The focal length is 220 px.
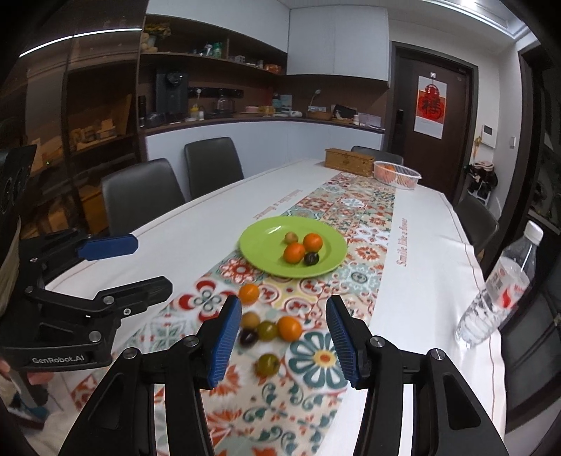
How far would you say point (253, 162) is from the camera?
5.262 feet

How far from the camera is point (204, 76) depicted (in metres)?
1.297

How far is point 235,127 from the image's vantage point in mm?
1315

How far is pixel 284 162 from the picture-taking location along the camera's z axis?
2023 mm

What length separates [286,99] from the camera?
2103 mm

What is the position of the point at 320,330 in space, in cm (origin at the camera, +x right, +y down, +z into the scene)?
(5.2, 12.6, 28.5)

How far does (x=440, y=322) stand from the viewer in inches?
11.17

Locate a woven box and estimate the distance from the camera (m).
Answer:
(346, 162), 1.034 m

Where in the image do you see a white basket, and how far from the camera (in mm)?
(396, 174), 866 mm

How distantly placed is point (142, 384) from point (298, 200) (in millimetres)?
663

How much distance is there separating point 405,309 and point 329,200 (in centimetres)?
45.7

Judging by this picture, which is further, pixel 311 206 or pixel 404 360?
pixel 311 206

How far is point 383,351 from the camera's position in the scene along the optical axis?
7.1cm

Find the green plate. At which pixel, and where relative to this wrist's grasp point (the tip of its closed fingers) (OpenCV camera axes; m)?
(259,241), offset (-0.051, -0.036, 0.327)

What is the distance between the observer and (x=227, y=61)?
3.966 ft

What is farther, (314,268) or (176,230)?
(176,230)

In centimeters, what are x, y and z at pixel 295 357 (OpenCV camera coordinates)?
(1.5, 14.8, 24.8)

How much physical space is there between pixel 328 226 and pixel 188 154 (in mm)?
918

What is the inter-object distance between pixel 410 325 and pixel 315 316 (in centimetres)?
16.0

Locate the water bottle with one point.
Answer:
(497,294)

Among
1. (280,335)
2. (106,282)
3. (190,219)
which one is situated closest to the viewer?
(280,335)
